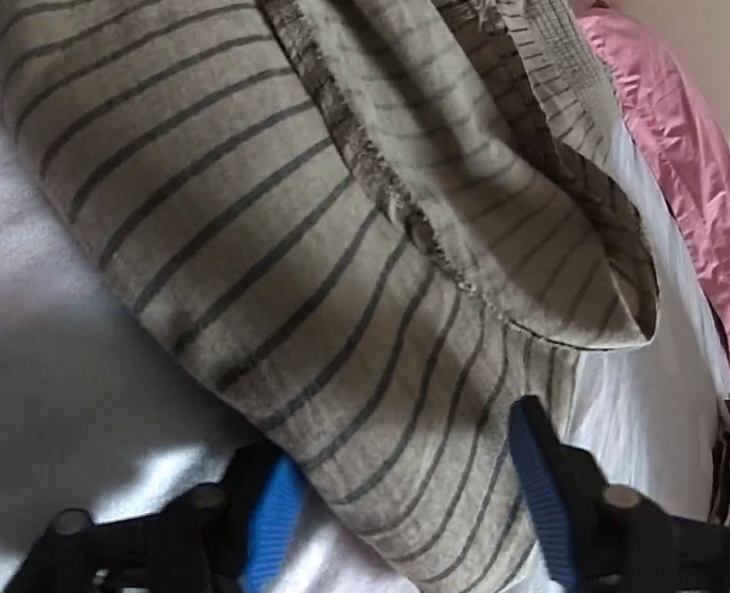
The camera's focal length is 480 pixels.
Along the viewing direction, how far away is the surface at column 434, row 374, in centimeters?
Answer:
Looking through the camera, the surface at column 434, row 374 is about 12.5 centimeters away.
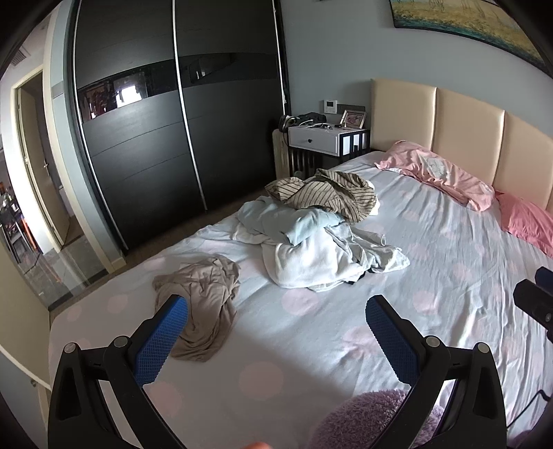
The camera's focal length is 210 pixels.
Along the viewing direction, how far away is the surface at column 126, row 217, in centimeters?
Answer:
Looking through the camera, the surface at column 126, row 217 is about 122.7 centimeters away.
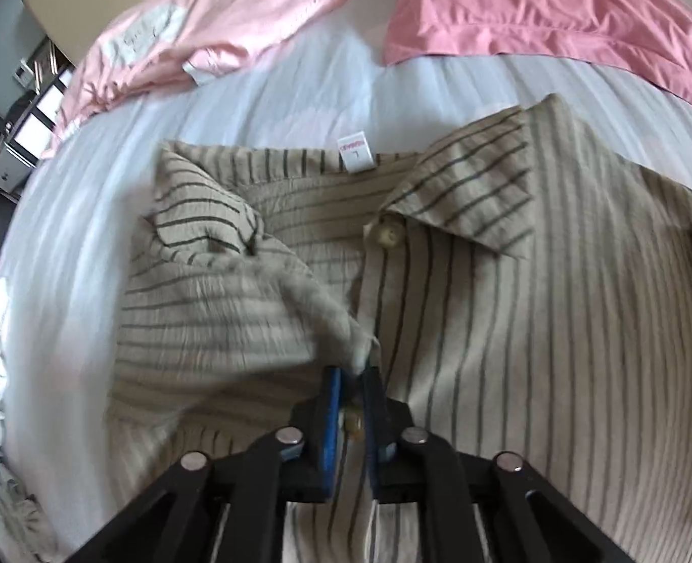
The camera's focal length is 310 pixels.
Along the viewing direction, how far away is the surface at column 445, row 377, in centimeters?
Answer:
Looking through the camera, the surface at column 445, row 377 is about 12.9 centimeters away.
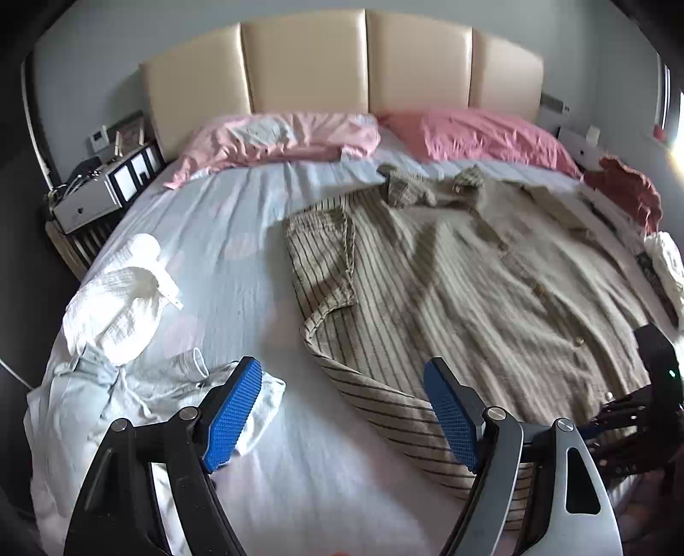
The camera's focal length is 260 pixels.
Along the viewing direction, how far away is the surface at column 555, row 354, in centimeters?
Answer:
Looking through the camera, the surface at column 555, row 354 is about 23.7 centimeters away.
